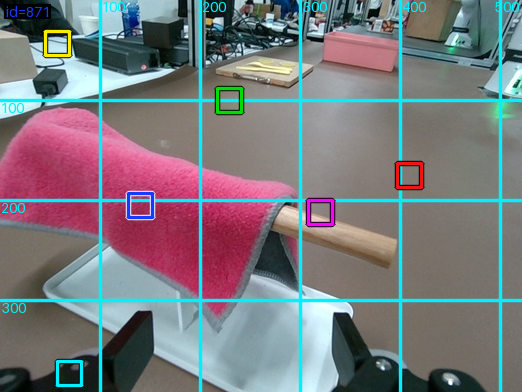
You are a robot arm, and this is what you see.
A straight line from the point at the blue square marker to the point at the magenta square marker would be ten inches long.
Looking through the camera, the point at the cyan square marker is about four inches away.
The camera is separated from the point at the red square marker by twenty inches.
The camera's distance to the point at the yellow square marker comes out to forty-seven inches.
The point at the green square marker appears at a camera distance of thirty inches.
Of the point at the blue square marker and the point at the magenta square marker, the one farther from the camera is the point at the magenta square marker.
